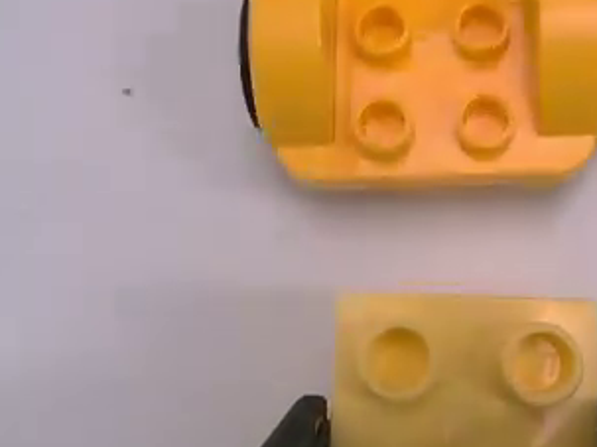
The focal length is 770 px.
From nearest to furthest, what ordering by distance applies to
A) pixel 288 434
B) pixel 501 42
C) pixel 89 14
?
1. pixel 288 434
2. pixel 501 42
3. pixel 89 14

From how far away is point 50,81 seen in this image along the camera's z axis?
0.514 feet

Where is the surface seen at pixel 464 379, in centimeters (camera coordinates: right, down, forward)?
(1.9, 1.8, 8.9)

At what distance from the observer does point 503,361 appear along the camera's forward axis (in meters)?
0.087

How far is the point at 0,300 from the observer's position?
5.90 inches

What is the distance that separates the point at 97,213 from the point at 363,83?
0.058m

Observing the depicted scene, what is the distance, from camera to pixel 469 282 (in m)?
0.133

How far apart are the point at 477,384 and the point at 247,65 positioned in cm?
6.4

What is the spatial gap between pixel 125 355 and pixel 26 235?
0.029 metres

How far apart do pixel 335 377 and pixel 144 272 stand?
0.062 m

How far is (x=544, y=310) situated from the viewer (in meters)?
0.089

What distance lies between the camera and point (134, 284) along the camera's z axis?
5.73 inches

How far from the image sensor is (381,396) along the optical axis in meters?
0.091

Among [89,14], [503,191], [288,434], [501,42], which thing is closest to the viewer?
[288,434]

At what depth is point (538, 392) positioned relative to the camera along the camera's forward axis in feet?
0.283

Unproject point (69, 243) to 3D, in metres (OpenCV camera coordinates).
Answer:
(-0.040, 0.003, 0.150)

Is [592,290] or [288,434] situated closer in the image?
[288,434]

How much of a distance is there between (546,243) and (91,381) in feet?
0.271

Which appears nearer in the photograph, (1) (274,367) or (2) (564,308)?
(2) (564,308)

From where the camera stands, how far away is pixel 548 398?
85 mm

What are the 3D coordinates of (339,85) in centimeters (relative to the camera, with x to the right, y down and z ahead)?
(0.7, -2.2, 12.1)

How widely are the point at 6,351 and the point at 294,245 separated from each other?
53 millimetres

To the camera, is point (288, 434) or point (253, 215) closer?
point (288, 434)
